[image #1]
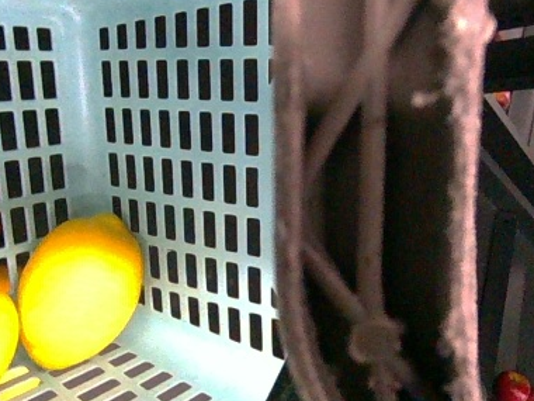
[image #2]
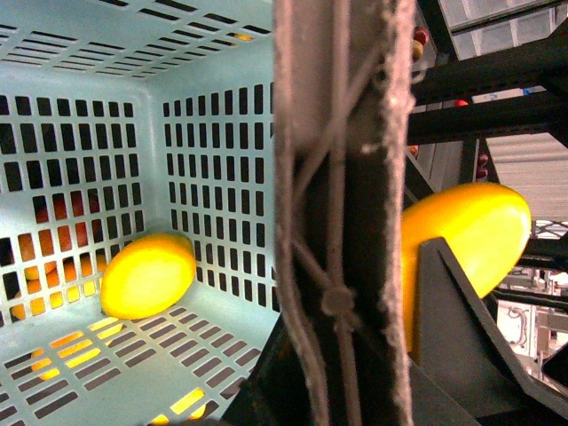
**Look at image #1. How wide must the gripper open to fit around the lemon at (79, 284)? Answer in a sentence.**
The real-world width of the lemon at (79, 284) is close to 0.081 metres.

